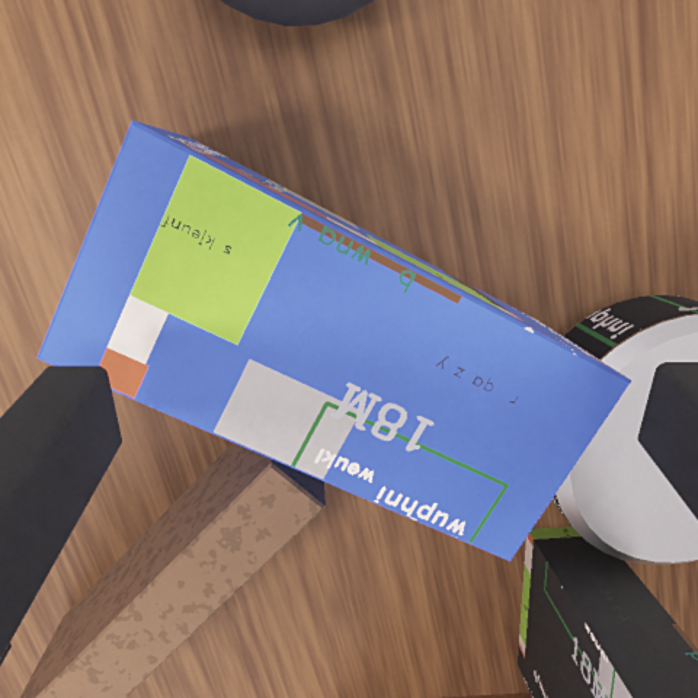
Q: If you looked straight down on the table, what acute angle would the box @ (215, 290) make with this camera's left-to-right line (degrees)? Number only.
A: 28
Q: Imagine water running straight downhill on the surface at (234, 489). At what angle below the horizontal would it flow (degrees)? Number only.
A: 89
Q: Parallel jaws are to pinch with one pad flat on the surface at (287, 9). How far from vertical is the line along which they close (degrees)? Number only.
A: 77
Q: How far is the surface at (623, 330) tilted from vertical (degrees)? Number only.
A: 1
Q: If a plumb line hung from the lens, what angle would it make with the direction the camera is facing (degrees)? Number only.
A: 17
